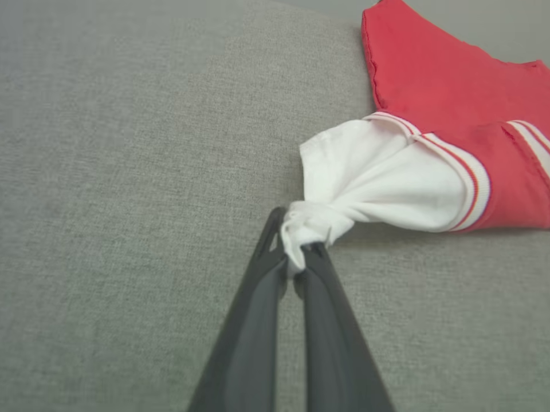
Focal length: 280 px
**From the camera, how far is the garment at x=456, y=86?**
243 mm

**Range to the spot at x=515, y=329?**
144 mm

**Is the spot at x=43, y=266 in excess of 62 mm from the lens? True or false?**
true

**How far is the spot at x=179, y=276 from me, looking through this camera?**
128 mm

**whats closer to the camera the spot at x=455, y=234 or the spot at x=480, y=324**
the spot at x=480, y=324

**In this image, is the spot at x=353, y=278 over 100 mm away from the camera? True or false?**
true

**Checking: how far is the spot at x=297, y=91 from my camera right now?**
209 mm

